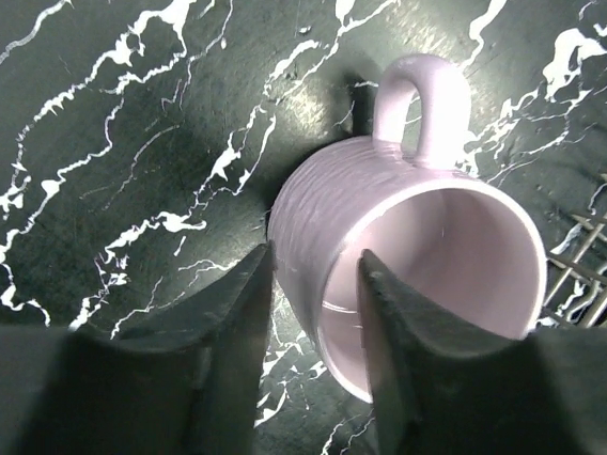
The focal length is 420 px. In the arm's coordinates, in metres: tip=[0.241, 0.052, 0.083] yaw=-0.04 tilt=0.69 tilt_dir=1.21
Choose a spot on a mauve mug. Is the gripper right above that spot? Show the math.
Mauve mug: at (449, 233)
Spot straight below the gripper: (314, 254)
Error right in the picture ≈ 0.079 m
Error up in the picture ≈ -0.011 m (measured in the arm's xy plane; from this camera angle, the point appears above the landing spot)
Picture right, in the arm's axes = (cos(yaw), sin(yaw)) = (cos(-0.04), sin(-0.04)) = (0.999, -0.040)
Picture up, in the arm's axes = (-sin(yaw), cos(yaw)) = (0.040, 0.999)
Move = error right × picture right + error up × picture up = 0.079 × (0.999, -0.040) + (-0.011) × (0.040, 0.999) = (0.078, -0.014) m
Target = tip + move = (0.241, 0.052) + (0.078, -0.014) = (0.319, 0.038) m
Length of the move = √(0.078² + (-0.014)²) = 0.079 m
Lined up (within 0.02 m)? 0.079 ≥ 0.02, so no
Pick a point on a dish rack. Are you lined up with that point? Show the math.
Dish rack: at (587, 273)
Spot straight below the gripper: (314, 254)
Error right in the picture ≈ 0.185 m
Error up in the picture ≈ -0.049 m
Picture right, in the arm's axes = (cos(yaw), sin(yaw)) = (cos(-0.04), sin(-0.04)) = (0.999, -0.040)
Picture up, in the arm's axes = (-sin(yaw), cos(yaw)) = (0.040, 0.999)
Move = error right × picture right + error up × picture up = 0.185 × (0.999, -0.040) + (-0.049) × (0.040, 0.999) = (0.183, -0.056) m
Target = tip + move = (0.241, 0.052) + (0.183, -0.056) = (0.424, -0.004) m
Length of the move = √(0.183² + (-0.056)²) = 0.191 m
Lined up (within 0.02 m)? 0.191 ≥ 0.02, so no
